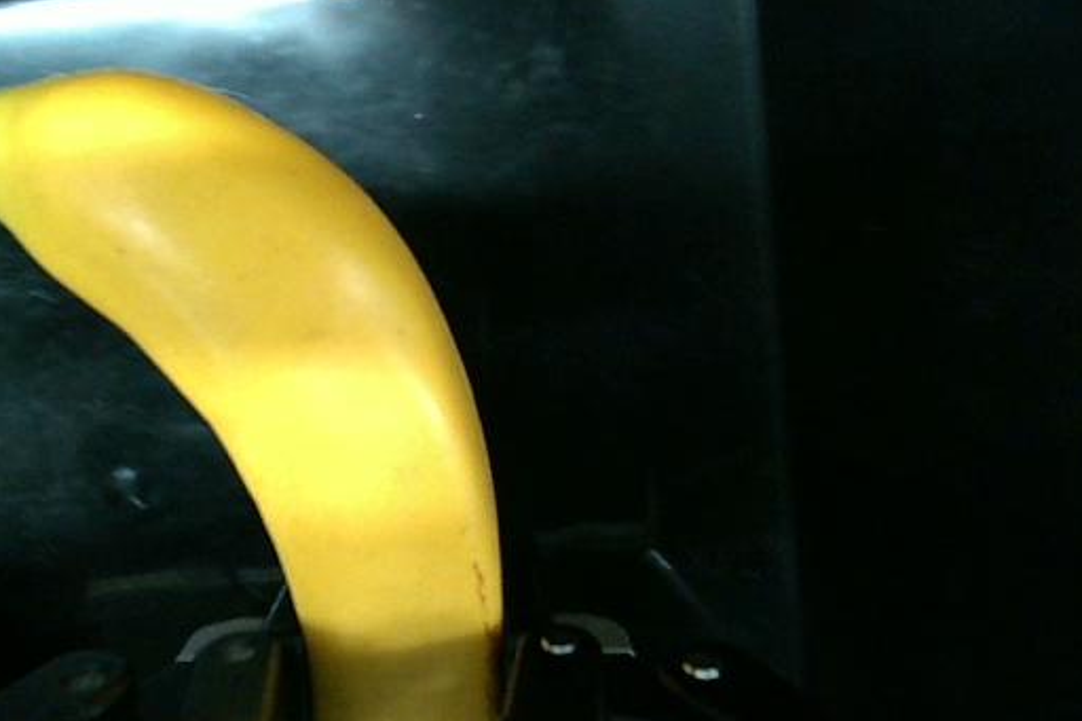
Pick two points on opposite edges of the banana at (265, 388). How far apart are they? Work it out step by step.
True span ≈ 11.3 cm
Edge pixels: (22, 88), (496, 672)
Span in pixels = √((496 - 22)² + (672 - 88)²) = 752 px
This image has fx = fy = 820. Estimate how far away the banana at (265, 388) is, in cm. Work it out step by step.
Depth = focal length · true span / span in pixels = 820 · 11.3 / 752 = 12.3 cm
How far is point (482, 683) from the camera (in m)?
0.126
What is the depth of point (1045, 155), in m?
0.121
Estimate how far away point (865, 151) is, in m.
0.157
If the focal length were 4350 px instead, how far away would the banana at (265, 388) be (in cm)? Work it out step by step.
Depth = focal length · true span / span in pixels = 4350 · 11.3 / 752 = 65.4 cm
